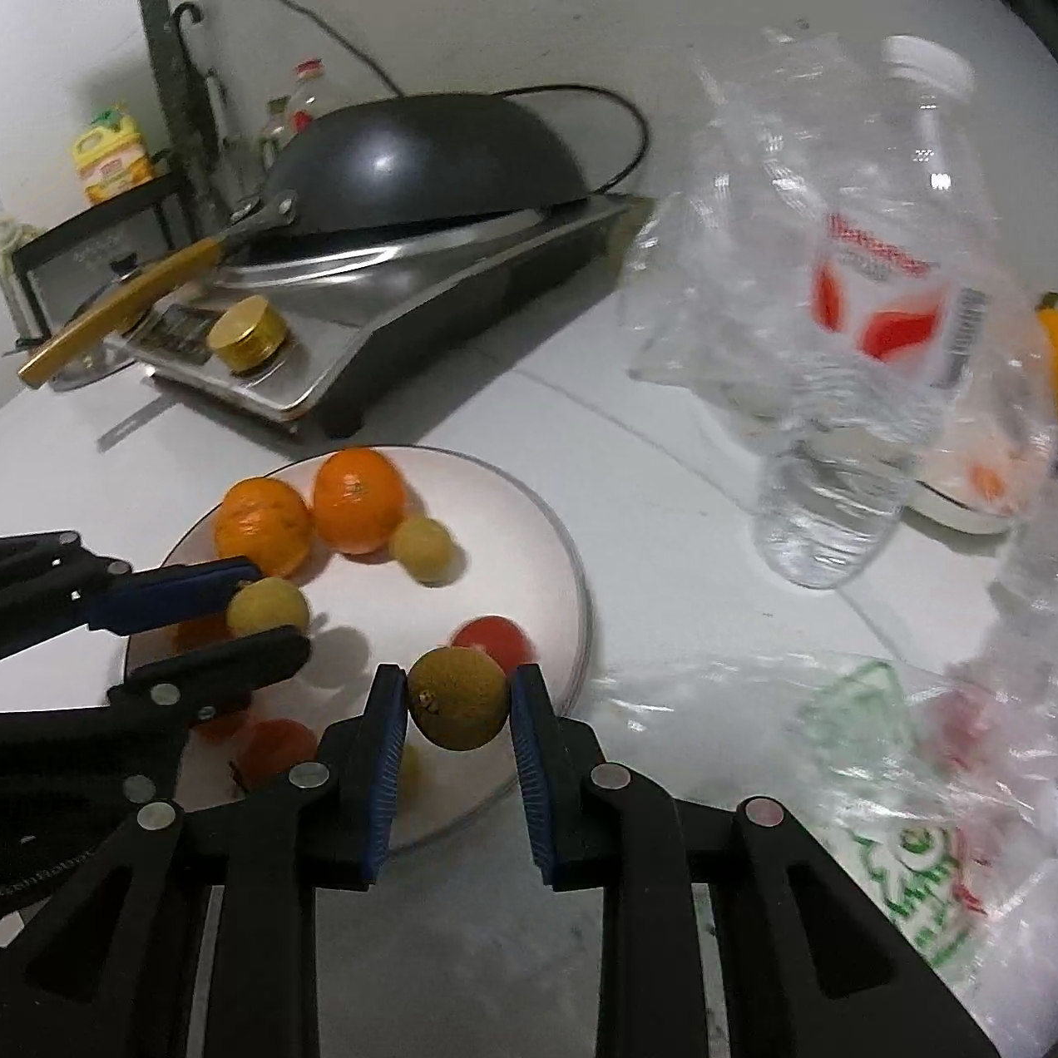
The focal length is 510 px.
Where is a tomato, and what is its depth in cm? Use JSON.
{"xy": [497, 636], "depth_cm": 16.0}
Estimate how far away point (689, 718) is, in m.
0.154
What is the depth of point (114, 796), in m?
0.080
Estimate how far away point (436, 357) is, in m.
0.327
